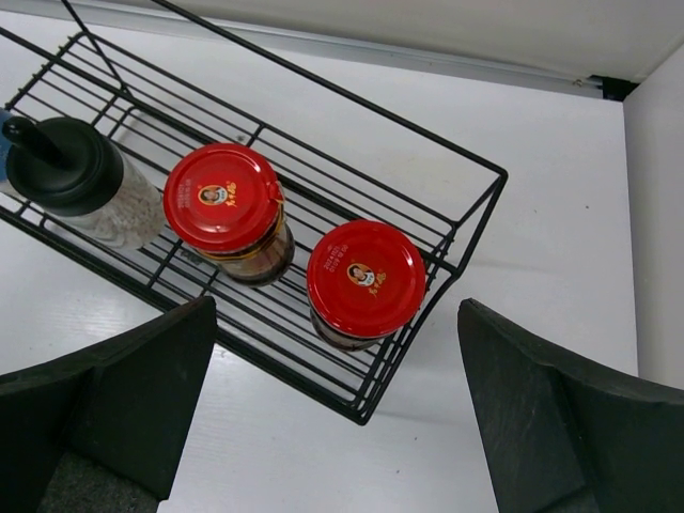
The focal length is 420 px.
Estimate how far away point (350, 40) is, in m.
0.611
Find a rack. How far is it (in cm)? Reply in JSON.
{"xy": [151, 111], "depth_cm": 51.0}
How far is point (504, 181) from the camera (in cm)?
29.2
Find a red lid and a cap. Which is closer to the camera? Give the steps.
Red lid: pixel (367, 269), depth ~ 23.0 cm
Cap: pixel (65, 166), depth ~ 26.0 cm
Depths: 23.0 < 26.0
Answer: red lid
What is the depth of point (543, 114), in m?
0.589
